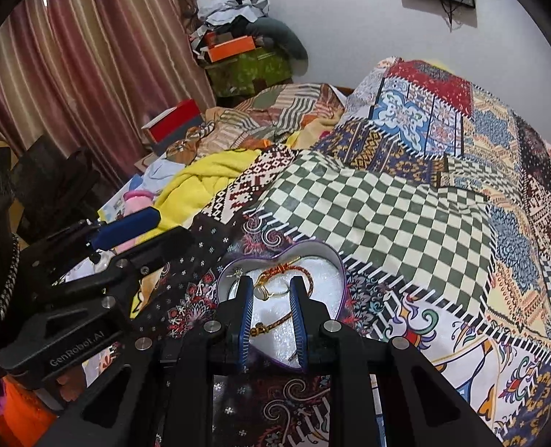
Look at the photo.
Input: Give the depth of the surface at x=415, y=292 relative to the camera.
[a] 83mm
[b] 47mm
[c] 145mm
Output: c
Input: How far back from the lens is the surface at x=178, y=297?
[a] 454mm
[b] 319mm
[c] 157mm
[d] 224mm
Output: d
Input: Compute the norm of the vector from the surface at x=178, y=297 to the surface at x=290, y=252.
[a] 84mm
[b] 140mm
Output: b
